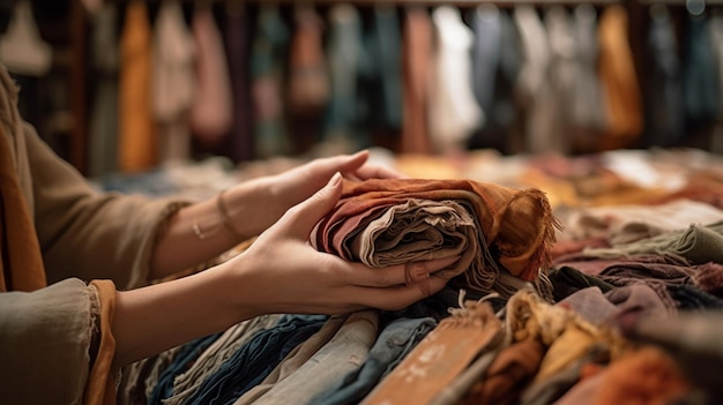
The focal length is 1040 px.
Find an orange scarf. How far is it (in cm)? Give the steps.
Location: (491, 211)
Edge pixels: (338, 204), (553, 234)
Apparent size = √((553 − 338)² + (234 − 204)²) = 217 px
Actual size ≈ 16.9 cm
Depth = focal length × actual size ÷ apparent size = 1040 × 16.9 ÷ 217 = 81.0 cm
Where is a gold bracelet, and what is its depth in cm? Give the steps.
Location: (226, 217)
Edge pixels: (217, 195), (238, 241)
Apparent size = √((238 − 217)² + (241 − 195)²) = 51 px
Actual size ≈ 5.2 cm
Depth = focal length × actual size ÷ apparent size = 1040 × 5.2 ÷ 51 = 106.0 cm
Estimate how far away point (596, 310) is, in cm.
74.9
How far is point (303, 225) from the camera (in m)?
0.831
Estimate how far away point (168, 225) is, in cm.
107.1
